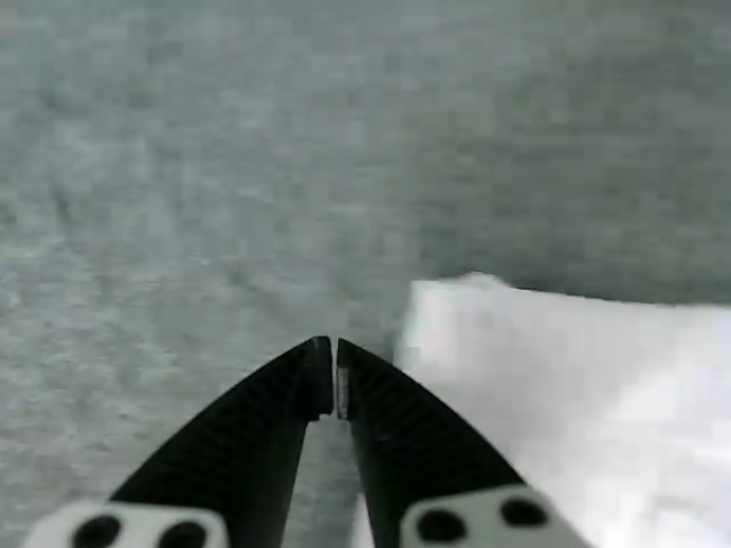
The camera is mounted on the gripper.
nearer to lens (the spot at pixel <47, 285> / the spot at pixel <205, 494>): the spot at pixel <205, 494>
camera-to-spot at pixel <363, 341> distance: 7 inches
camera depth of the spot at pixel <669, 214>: 6 inches
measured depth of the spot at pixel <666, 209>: 6 inches
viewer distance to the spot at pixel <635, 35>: 6 inches
